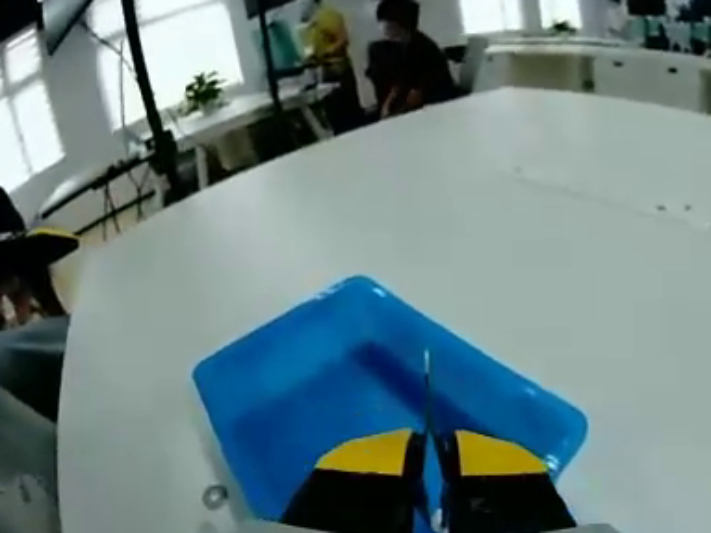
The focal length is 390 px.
Out of the blue container at [296, 389] and pixel [684, 450], closest to the camera is pixel [684, 450].
Judging by eye, pixel [463, 95] is 191.2 cm from the camera.
Pixel [598, 303] has a depth from the camera of 24.1 cm.
A straight line from pixel [574, 311] to the blue container at [296, 389] would be 19.7 cm long.
